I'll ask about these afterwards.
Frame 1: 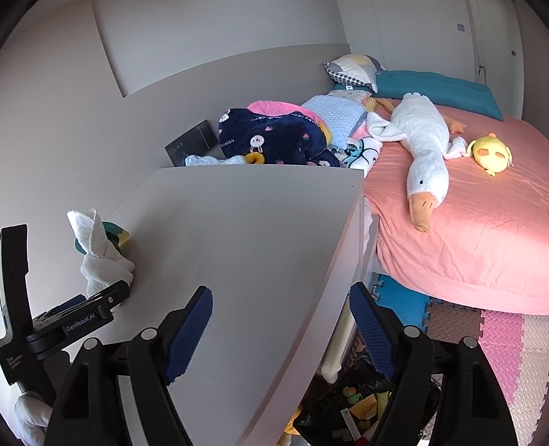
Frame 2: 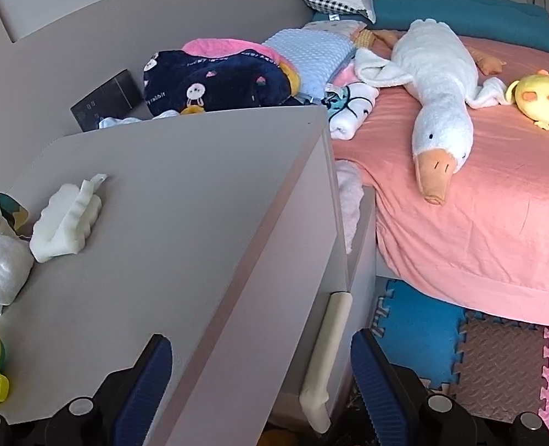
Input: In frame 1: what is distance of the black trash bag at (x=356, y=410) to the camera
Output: about 51.8 cm
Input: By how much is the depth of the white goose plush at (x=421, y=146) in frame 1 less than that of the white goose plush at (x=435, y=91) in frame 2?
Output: 9.5 cm
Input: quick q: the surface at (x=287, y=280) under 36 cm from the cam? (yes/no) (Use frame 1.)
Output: yes
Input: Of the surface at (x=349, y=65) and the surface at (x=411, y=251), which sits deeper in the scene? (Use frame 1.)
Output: the surface at (x=349, y=65)
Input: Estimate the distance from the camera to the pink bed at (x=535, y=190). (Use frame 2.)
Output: about 56.3 cm
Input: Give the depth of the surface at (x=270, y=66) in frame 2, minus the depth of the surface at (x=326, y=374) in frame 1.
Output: 18.4 cm
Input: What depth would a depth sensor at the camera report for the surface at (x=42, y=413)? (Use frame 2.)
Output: about 14.7 cm
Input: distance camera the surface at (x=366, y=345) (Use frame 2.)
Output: about 10.0 cm
